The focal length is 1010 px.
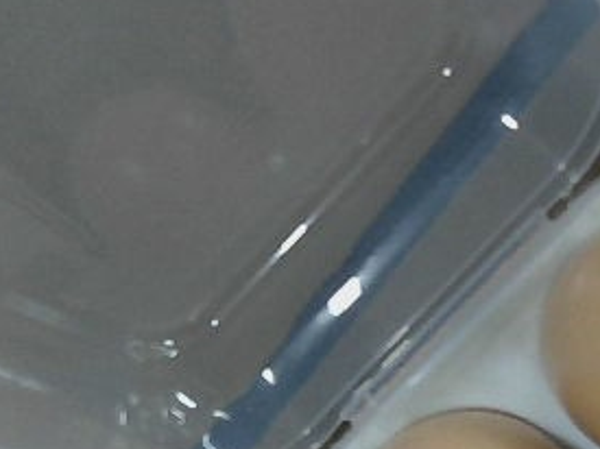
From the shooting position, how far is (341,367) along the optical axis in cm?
18.5

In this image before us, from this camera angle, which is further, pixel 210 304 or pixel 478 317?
pixel 210 304

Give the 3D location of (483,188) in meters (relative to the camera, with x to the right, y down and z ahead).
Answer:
(0.036, -0.007, 0.195)

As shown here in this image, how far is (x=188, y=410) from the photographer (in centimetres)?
20.8

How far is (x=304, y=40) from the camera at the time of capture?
20.1 centimetres

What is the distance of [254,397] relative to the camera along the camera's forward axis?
204mm

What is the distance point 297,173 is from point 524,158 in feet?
0.146

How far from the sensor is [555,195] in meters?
0.168

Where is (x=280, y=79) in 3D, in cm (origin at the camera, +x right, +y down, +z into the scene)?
(-0.4, -2.8, 20.2)

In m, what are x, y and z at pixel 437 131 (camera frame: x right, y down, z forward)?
(0.027, -0.018, 0.198)

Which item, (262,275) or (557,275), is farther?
(262,275)

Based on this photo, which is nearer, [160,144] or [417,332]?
[417,332]

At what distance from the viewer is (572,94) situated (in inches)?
7.64

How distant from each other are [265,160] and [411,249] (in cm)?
3.4

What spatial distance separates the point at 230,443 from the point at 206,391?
1.2 centimetres

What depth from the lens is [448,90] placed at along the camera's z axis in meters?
0.197

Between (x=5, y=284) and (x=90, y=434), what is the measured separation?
3.5 cm

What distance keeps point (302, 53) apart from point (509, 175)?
47 mm

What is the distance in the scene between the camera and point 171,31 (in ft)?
0.672

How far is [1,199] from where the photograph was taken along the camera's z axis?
211 mm

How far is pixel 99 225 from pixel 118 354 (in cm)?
2.6
